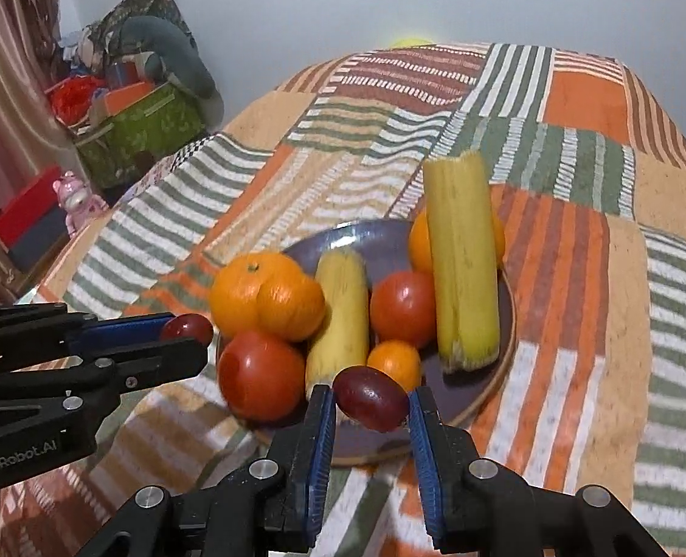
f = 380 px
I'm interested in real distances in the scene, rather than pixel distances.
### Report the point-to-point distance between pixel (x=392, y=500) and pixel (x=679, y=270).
27.1 cm.

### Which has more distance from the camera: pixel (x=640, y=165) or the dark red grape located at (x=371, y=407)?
Pixel (x=640, y=165).

